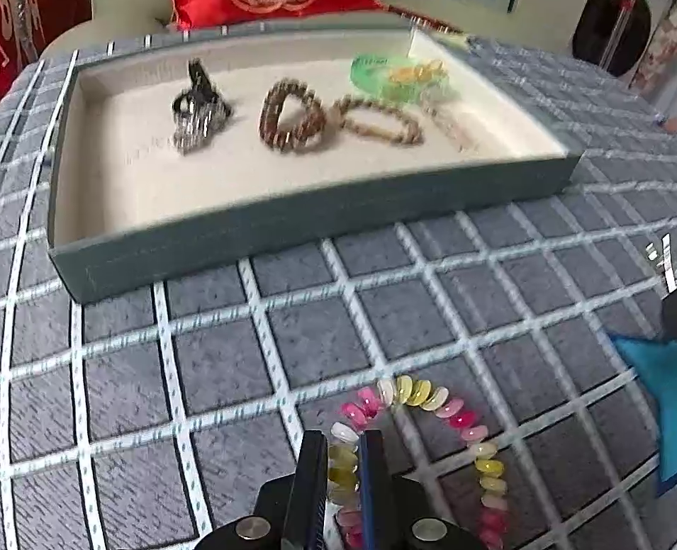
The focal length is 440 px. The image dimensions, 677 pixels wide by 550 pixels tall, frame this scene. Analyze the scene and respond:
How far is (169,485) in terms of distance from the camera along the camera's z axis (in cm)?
12.6

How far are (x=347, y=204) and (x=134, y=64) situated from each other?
0.731ft

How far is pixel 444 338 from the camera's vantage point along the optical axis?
0.584 feet

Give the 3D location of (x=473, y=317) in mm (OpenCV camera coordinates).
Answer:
(60, 18, 187)

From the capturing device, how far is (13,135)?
0.256m

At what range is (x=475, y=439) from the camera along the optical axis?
141 mm

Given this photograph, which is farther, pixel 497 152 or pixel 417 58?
pixel 417 58

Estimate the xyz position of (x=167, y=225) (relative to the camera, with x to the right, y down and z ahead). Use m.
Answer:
(-0.065, -0.020, 0.158)

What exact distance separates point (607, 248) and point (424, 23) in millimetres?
668

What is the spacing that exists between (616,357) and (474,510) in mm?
113

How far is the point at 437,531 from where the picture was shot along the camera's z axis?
2.84 inches

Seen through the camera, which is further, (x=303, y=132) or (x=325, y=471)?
(x=303, y=132)

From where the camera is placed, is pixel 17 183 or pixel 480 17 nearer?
pixel 17 183

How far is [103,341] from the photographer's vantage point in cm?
15.9

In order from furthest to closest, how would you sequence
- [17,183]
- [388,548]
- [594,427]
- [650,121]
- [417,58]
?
[650,121] > [417,58] > [17,183] > [594,427] > [388,548]

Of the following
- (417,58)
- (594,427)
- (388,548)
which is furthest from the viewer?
(417,58)

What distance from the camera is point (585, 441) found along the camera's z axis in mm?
152

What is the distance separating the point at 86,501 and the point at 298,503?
92 mm

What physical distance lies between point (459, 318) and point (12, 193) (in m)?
0.269

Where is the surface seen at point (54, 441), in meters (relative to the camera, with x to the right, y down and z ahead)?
(-0.106, 0.058, 0.129)

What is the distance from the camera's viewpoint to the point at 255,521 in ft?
0.250

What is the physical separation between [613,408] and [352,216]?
5.93 inches

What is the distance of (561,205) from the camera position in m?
0.257
